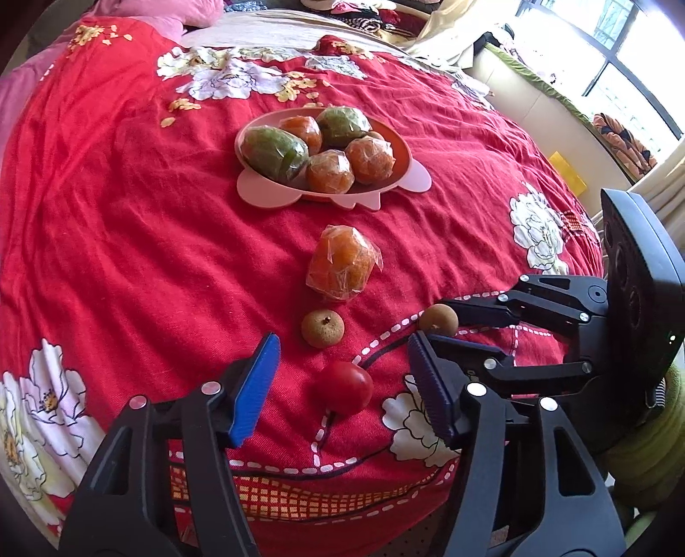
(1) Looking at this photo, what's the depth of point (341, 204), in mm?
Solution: 174 millimeters
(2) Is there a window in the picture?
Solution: Yes, there is a window at the top right.
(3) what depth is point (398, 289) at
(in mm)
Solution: 173 millimeters
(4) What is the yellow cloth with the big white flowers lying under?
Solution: The cloth with the big white flowers is red, not yellow, and it lies under the plate and the fruit.
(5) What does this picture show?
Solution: Two black grippers reach over a red floral cloth holding a small red tomato, small round brown fruits, and a plate of plastic-wrapped orange and green items.
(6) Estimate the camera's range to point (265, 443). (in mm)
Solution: 105 millimeters
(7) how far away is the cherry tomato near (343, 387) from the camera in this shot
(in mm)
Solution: 125 millimeters
